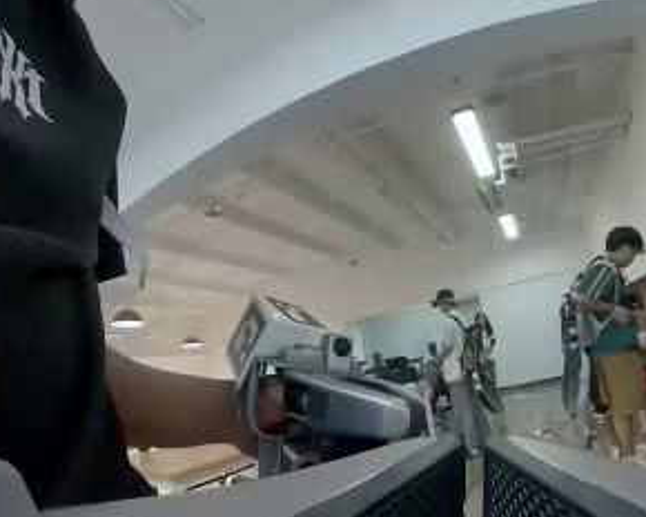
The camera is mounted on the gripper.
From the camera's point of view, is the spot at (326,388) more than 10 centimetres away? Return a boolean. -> True
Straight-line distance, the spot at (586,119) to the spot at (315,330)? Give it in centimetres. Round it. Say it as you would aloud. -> Three hundred sixty-five centimetres
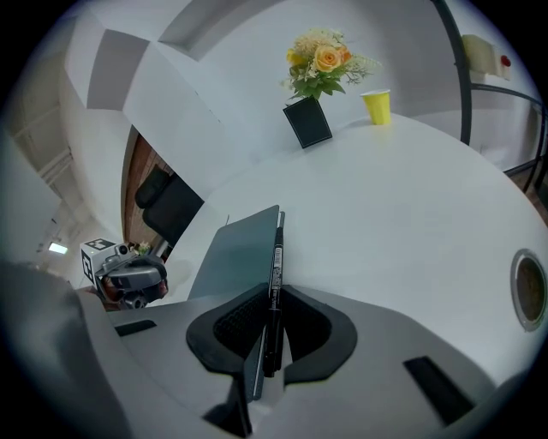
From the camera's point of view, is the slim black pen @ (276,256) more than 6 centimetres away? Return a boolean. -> True
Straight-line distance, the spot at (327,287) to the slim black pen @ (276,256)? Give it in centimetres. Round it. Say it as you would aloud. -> Six centimetres
